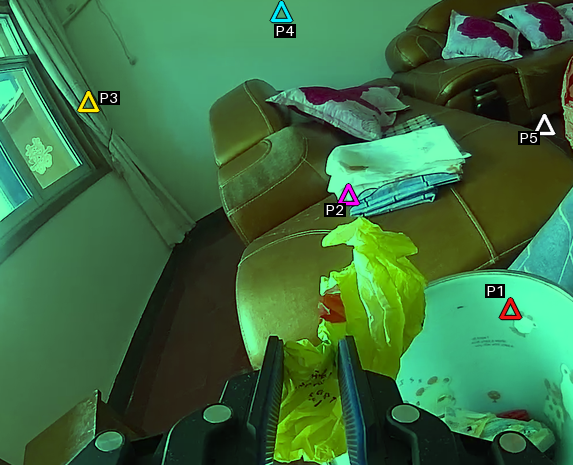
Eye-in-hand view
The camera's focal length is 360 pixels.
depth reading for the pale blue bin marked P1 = 0.26 m
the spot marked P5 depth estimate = 1.54 m
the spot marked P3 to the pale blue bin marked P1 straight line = 2.50 m
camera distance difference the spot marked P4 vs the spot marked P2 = 1.25 m
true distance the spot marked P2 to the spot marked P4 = 1.92 m
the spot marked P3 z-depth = 2.00 m
